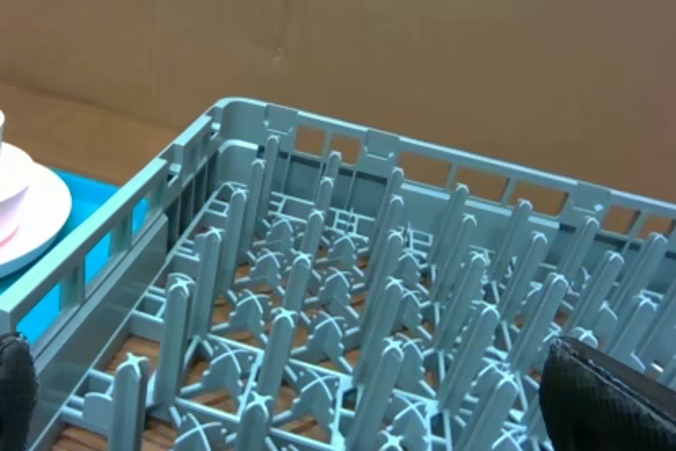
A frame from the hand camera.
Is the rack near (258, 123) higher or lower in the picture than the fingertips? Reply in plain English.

In the picture, the rack near (258, 123) appears higher than the fingertips.

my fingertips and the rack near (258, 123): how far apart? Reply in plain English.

The distance separating the rack near (258, 123) from the fingertips is 40.1 cm.

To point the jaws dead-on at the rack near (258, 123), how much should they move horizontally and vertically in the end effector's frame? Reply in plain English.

Aligning the claw with the rack near (258, 123) in the gripper frame takes 2.8 cm to the left and 9.3 cm down.

